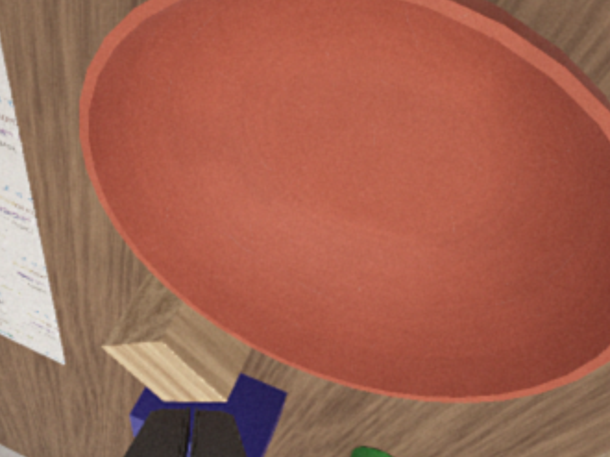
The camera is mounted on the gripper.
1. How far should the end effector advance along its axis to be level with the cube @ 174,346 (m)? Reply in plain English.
The axial distance from the jaws to the cube @ 174,346 is 0.104 m.
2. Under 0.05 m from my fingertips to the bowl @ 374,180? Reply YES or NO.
NO
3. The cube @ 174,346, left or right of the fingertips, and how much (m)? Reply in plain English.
To line the gripper up with the cube @ 174,346, it needs to move 0.023 m left.
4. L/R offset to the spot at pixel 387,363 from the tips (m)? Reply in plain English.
To line the gripper up with the spot at pixel 387,363, it needs to move 0.058 m right.
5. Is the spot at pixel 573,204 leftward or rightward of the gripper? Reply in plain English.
From the hand's current position, the spot at pixel 573,204 is to the right.
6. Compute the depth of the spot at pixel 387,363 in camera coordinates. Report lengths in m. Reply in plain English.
Relative to the camera, the spot at pixel 387,363 sits at a depth of 0.227 m.
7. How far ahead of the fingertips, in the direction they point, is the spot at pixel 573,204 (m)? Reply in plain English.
Projected onto the approach axis, the distance from the fingertips to the spot at pixel 573,204 comes to 0.056 m.
